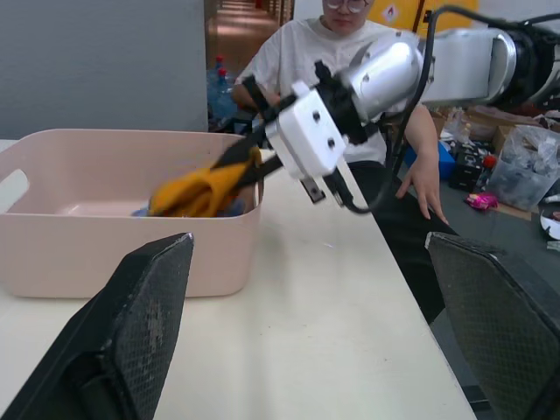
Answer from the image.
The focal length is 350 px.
What depth would a depth sensor at the camera report for pixel (362, 354)? (in mm) Use a full sentence.
From the lens, pixel (362, 354) is about 278 mm away.
How far does the camera sit from pixel (344, 120)? (in mm) Use a full sentence.
The range from the camera to pixel (344, 120) is 269 mm.
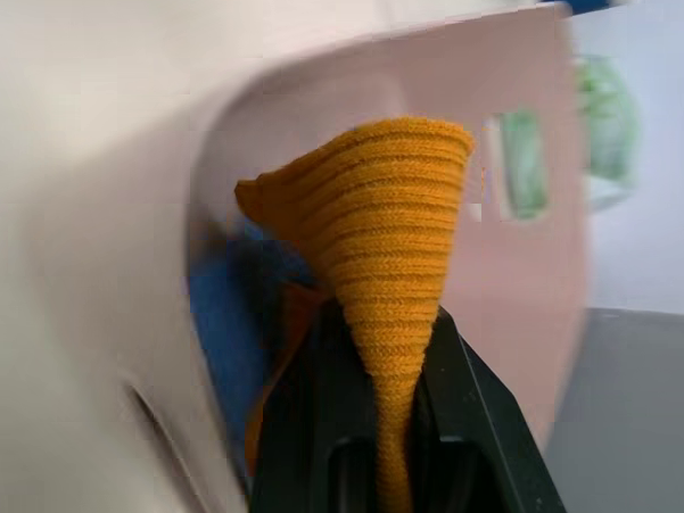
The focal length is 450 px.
What depth would a depth sensor at the camera report for the mustard-orange socks at (372, 247)? (in mm) Use a full sentence.
From the lens, the mustard-orange socks at (372, 247) is about 61 mm away.
How far does the camera sit from pixel (155, 75)? (in mm) Use a full sentence.
The range from the camera to pixel (155, 75) is 150 mm.
